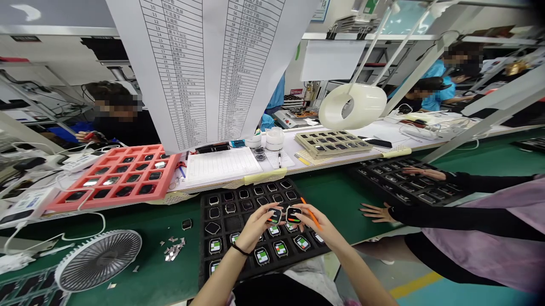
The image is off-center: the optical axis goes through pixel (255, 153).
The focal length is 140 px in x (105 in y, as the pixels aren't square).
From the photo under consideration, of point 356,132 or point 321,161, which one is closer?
point 321,161

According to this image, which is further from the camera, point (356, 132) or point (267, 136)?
point (356, 132)

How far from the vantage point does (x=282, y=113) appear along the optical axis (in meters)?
1.392

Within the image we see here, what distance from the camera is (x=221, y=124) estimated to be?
0.289m

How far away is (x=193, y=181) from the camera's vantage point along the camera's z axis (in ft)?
1.728

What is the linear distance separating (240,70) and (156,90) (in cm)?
12.8

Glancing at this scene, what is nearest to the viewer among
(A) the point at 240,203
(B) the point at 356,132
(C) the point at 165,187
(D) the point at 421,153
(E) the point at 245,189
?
(C) the point at 165,187

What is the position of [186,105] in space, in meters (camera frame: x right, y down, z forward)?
(-0.107, -0.099, 0.211)

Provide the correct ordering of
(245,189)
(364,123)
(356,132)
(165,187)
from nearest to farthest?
(364,123) → (165,187) → (245,189) → (356,132)

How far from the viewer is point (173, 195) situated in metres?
0.509

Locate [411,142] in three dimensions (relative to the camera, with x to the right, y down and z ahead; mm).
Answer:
(881, -89, 762)

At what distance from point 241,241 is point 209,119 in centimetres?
33.9

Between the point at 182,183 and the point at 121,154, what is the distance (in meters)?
0.369

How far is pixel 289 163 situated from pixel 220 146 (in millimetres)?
348

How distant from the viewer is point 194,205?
0.653m

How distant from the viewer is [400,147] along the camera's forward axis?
0.723 meters

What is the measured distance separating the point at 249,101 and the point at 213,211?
554mm

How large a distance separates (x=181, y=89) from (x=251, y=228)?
36.9 cm

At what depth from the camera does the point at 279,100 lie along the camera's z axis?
1954 millimetres

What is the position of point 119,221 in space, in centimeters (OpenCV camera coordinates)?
(-67.2, 44.4, 66.8)

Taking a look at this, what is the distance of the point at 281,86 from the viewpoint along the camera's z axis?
178.4 cm

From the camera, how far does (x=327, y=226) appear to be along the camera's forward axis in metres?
0.295
